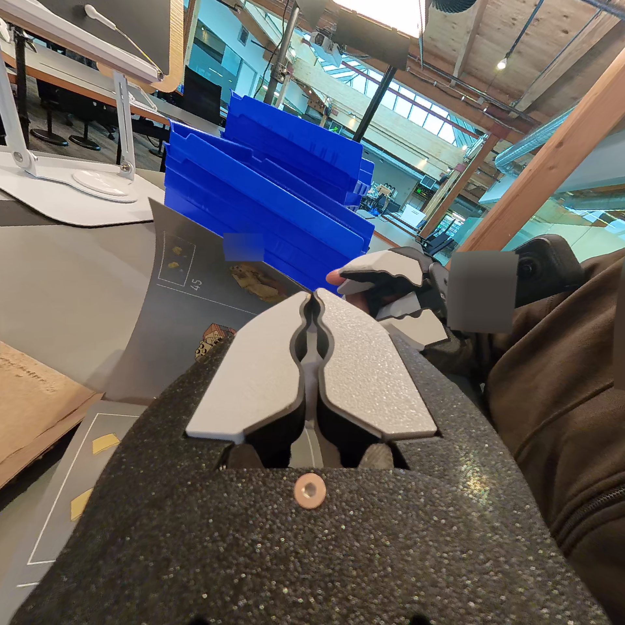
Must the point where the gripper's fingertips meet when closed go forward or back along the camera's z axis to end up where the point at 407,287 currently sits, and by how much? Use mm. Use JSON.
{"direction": "forward", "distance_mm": 72}

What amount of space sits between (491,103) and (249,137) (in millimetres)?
6486

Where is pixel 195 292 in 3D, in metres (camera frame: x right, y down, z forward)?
(-0.064, -0.011, 0.143)

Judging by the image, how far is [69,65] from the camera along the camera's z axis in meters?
1.405

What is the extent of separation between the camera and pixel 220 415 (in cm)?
6.8

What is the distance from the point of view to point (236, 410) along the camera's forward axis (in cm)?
6.9

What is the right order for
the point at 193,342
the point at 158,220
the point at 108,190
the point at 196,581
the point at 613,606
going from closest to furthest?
the point at 196,581, the point at 158,220, the point at 193,342, the point at 613,606, the point at 108,190

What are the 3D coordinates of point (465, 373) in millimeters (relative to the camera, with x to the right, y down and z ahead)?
(244, 98, 418)

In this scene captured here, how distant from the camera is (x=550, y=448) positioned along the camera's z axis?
261mm

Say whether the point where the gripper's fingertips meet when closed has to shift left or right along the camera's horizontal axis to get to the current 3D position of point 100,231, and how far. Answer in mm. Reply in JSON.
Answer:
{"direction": "left", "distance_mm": 240}

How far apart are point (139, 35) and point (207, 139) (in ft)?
0.473

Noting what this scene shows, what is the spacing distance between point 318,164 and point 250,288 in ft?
1.443

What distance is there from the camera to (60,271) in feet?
0.745

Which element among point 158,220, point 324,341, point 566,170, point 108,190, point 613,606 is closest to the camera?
point 324,341

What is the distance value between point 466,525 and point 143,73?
1.809 ft

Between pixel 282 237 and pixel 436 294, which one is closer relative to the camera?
pixel 436 294

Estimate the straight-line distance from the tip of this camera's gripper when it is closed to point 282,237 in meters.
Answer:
0.215

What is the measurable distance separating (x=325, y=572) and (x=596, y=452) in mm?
311

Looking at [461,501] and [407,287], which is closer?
[461,501]

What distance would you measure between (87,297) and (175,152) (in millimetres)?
219

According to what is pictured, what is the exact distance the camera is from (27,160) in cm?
29.8

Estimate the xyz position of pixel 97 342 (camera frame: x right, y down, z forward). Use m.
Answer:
(-0.158, 0.022, 0.193)

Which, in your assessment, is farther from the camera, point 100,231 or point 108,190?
point 108,190

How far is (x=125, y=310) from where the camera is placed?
22.7cm

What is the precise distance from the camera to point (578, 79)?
3.517m

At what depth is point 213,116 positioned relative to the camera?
111.69 inches

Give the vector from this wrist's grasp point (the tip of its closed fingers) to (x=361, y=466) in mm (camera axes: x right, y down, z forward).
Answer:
(11, 43, -88)
